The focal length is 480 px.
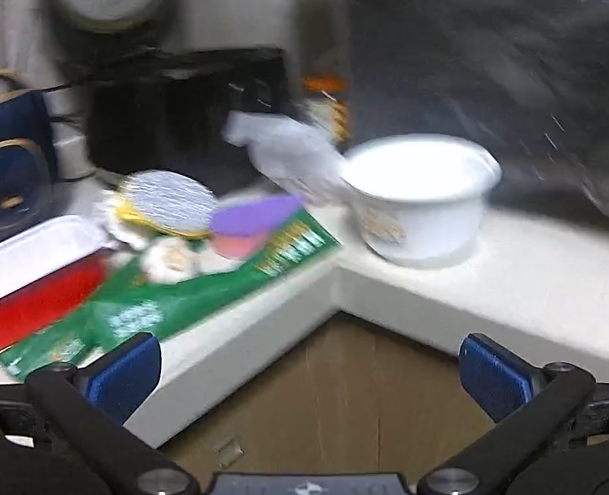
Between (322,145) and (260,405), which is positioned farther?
(322,145)

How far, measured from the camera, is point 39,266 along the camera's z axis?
0.475 metres

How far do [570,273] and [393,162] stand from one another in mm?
210

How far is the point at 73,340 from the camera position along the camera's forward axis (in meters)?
0.362

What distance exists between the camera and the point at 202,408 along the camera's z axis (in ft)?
1.224

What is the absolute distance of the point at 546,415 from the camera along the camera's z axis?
0.237 ft

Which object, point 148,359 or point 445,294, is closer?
point 148,359

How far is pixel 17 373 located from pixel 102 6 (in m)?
0.600

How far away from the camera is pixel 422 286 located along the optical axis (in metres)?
0.413

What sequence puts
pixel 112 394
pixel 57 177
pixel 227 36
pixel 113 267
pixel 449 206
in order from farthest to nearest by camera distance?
pixel 227 36 > pixel 57 177 > pixel 113 267 > pixel 449 206 > pixel 112 394

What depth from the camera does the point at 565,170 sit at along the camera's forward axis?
1.357 feet

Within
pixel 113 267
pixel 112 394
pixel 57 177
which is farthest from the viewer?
pixel 57 177

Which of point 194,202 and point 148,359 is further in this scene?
point 194,202

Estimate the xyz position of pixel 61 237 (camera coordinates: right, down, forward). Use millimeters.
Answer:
(-263, -7, 488)

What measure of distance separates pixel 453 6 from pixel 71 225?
0.450m

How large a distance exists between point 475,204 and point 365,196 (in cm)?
9.7

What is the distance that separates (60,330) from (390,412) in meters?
0.356

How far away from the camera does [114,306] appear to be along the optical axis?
0.378 metres

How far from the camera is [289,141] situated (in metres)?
0.541

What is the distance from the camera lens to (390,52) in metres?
0.496

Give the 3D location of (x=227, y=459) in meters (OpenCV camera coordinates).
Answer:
(-0.073, 0.200, 0.431)

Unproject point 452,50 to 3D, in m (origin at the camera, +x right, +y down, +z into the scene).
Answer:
(0.147, -0.194, 0.444)

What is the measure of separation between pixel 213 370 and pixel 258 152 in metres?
0.273
